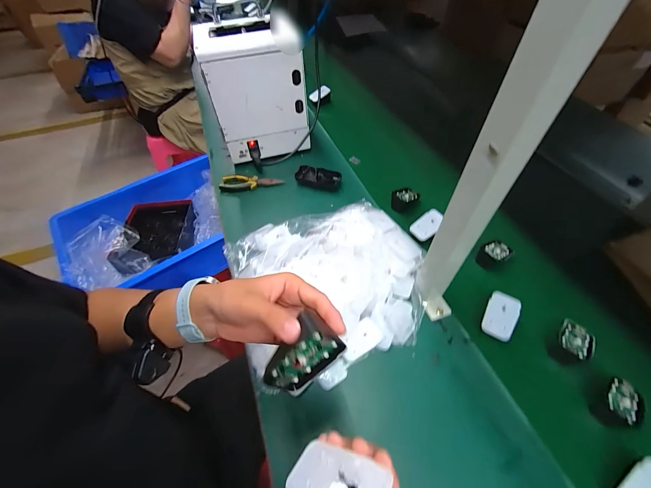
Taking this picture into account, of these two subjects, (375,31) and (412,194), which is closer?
(412,194)

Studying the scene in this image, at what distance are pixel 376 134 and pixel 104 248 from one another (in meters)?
0.946

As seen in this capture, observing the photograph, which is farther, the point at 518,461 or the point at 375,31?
the point at 375,31

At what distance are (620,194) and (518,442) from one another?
2.034 feet

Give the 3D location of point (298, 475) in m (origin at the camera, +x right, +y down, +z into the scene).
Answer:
(-0.019, 0.165, 0.205)

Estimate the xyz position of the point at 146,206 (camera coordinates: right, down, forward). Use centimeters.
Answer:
(-59.3, -12.6, 94.3)

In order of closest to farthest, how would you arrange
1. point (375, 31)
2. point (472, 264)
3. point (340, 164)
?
point (472, 264) < point (340, 164) < point (375, 31)

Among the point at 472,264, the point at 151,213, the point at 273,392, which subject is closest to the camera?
the point at 273,392

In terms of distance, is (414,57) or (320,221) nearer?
(320,221)

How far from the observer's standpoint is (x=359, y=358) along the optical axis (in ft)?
1.490

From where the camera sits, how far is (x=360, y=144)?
1.039 meters

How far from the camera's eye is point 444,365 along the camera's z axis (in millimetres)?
445

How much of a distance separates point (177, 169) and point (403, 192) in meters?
0.792

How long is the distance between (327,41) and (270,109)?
1265 millimetres

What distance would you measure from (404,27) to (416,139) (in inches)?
28.30

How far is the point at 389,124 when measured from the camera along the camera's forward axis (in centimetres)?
104.6

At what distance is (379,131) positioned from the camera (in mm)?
1051

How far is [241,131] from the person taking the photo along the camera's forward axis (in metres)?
0.704

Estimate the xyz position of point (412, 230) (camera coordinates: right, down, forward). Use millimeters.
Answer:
(178, -29, 595)

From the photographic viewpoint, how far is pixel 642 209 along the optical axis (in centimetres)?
62.2

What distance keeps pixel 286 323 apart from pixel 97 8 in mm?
1519

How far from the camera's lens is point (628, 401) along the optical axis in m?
0.397

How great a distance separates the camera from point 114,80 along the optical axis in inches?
66.12
